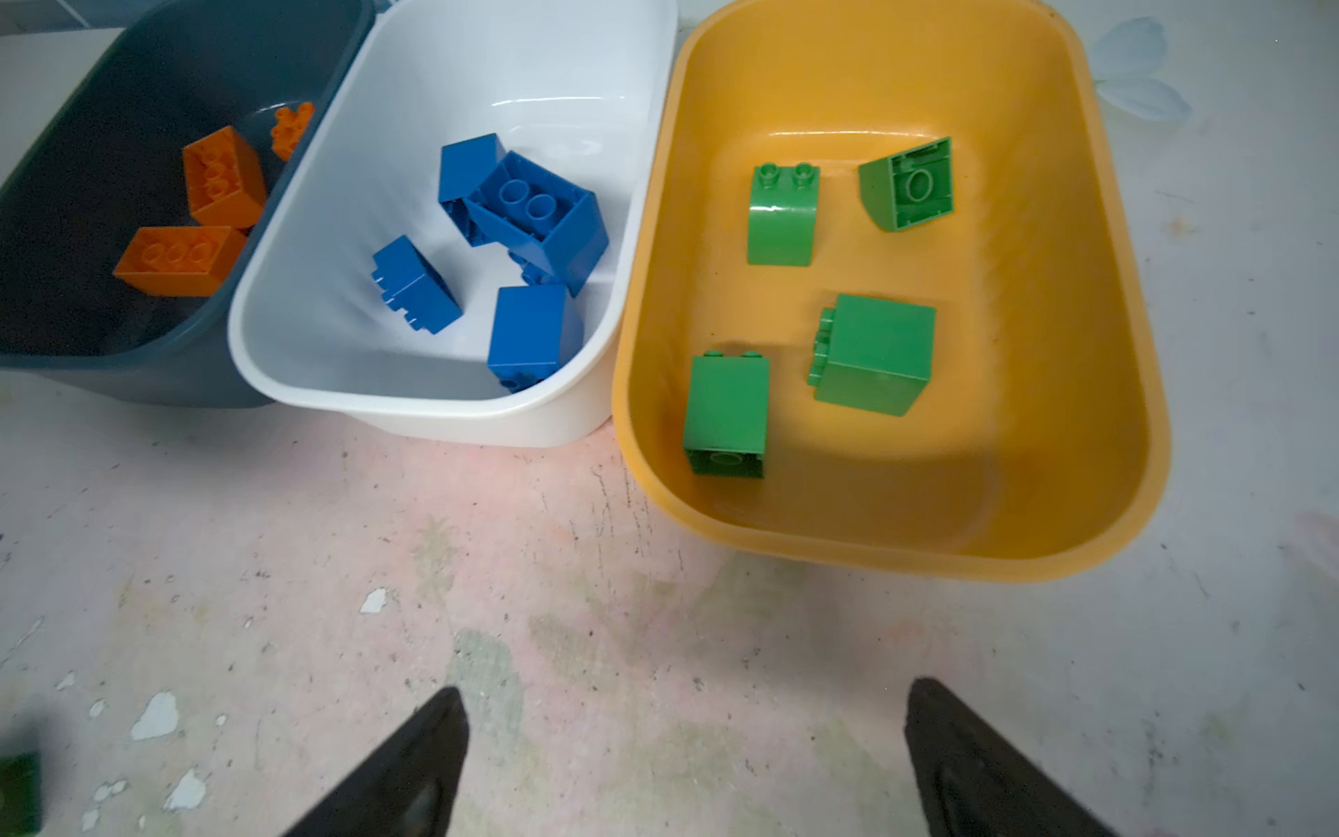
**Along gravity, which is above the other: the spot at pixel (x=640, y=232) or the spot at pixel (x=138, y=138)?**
spot at pixel (x=640, y=232)

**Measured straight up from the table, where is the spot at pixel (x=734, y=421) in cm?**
3.7

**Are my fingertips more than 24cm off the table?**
no

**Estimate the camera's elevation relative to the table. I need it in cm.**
20.5

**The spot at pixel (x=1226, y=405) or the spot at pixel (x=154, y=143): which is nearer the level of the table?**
spot at pixel (x=1226, y=405)

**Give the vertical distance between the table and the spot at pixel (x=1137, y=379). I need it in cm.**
6.6

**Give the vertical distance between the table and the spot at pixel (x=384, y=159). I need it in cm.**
4.0

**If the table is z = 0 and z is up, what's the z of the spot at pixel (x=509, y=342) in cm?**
3.7

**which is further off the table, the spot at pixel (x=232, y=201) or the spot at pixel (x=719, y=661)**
spot at pixel (x=232, y=201)

